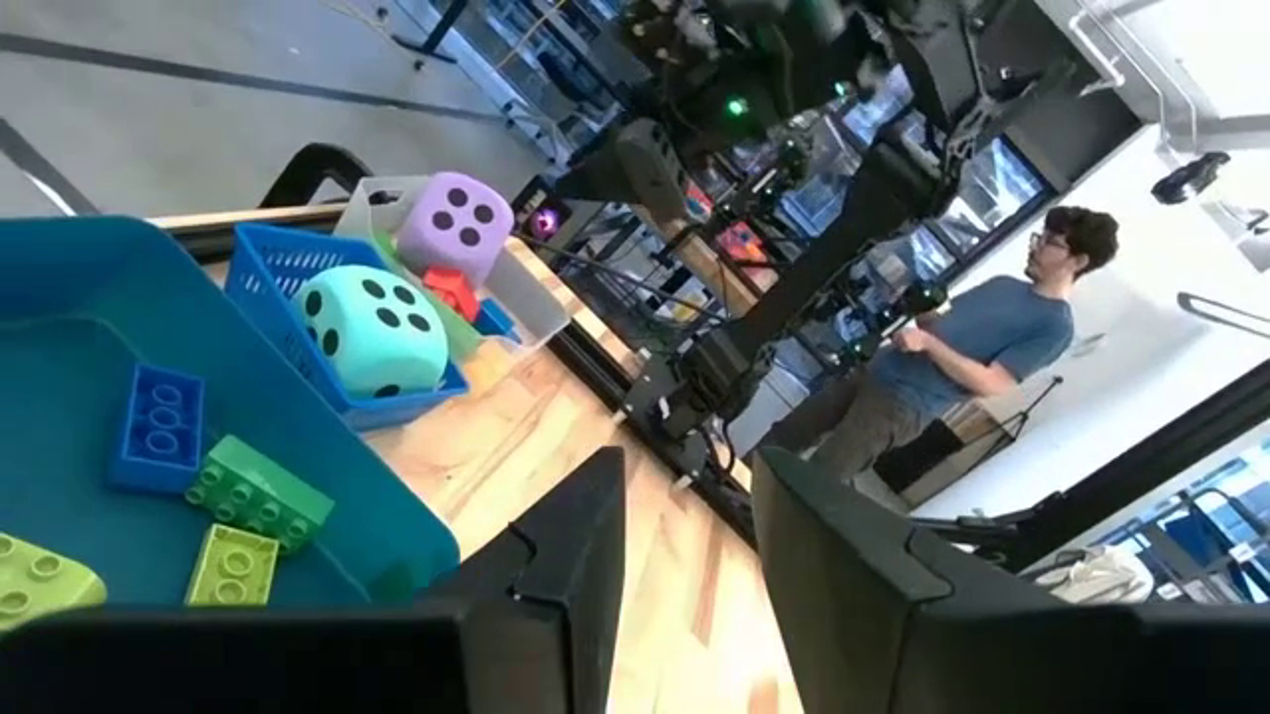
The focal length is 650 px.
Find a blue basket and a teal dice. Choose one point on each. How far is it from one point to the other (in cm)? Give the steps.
Blue basket: at (284, 256), depth ≈ 44.3 cm
Teal dice: at (372, 324), depth ≈ 39.7 cm
Difference in the image plane ≈ 9.5 cm
Depth difference = 44.3 − 39.7 = 4.6 cm
Total distance = √(difference in the image plane² + depth difference²) = √(9.5² + 4.6²) = 10.6 cm
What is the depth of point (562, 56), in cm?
422.2
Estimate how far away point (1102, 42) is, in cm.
358.0
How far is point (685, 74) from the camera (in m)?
0.38
